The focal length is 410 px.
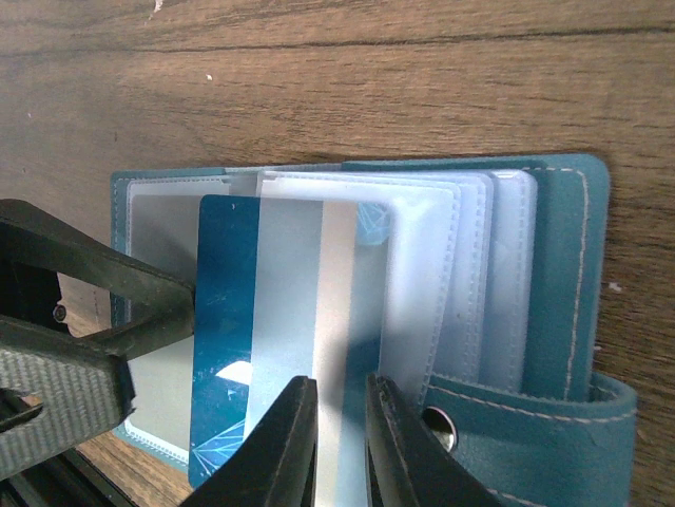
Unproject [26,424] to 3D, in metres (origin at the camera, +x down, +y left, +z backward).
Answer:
(0.036, 0.066, -0.087)

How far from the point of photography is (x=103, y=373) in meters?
0.086

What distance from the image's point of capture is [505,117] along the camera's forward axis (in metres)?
0.088

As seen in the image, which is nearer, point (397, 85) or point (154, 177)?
point (397, 85)

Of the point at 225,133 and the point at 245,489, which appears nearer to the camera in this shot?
the point at 245,489

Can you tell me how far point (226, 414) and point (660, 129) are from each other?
0.118m

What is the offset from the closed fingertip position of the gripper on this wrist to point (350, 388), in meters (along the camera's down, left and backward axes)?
(-0.004, -0.002, 0.003)

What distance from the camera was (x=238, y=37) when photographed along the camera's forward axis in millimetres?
130

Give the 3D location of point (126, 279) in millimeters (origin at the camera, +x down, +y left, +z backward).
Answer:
(8, 63, -123)

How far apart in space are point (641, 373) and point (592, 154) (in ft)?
0.140

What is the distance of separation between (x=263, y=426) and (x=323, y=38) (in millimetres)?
99

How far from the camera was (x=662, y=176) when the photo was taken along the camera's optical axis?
0.074 meters

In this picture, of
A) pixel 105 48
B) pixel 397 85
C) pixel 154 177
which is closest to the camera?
pixel 397 85

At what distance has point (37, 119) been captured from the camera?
20.6 cm

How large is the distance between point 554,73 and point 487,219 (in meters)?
0.035

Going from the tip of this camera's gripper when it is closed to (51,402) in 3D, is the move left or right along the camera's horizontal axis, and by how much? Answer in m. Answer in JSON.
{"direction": "left", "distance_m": 0.062}

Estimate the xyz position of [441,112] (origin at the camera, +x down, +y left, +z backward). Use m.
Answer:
(-0.033, -0.025, -0.096)

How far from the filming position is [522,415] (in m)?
0.071

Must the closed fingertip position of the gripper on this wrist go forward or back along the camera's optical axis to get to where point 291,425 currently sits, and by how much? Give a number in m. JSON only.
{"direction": "back", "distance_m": 0.027}

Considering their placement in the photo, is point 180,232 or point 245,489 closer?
point 245,489

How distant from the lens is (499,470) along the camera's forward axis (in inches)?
2.87

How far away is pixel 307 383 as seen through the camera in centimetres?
8.8

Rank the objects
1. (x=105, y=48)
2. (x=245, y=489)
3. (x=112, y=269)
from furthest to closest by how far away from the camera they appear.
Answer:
(x=105, y=48) → (x=112, y=269) → (x=245, y=489)

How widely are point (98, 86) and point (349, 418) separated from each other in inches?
6.76

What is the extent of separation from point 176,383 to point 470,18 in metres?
0.136

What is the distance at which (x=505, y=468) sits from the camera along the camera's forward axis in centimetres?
7.2

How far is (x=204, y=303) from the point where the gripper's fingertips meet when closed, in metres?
0.048
